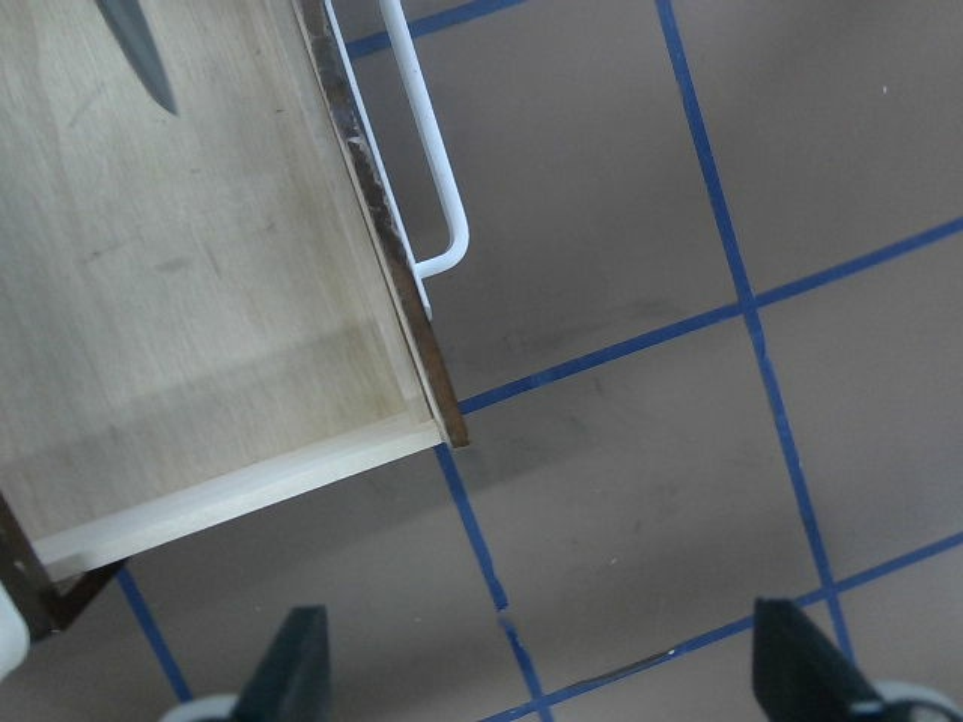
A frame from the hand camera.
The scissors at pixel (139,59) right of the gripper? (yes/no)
no
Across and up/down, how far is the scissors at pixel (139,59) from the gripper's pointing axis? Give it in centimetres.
To center the scissors at pixel (139,59) on the tool axis, the gripper moves 11.3 cm to the left and 14.3 cm up.
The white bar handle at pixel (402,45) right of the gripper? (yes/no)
no
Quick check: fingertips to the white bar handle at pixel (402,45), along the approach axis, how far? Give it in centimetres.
17.3 cm more.
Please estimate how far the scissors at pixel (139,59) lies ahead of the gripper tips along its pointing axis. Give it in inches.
Close to 2.2 in.
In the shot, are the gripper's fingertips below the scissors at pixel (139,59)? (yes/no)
Yes.
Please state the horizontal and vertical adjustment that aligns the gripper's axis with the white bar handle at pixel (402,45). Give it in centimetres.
It's 5.0 cm to the left and 18.7 cm up in the gripper's frame.
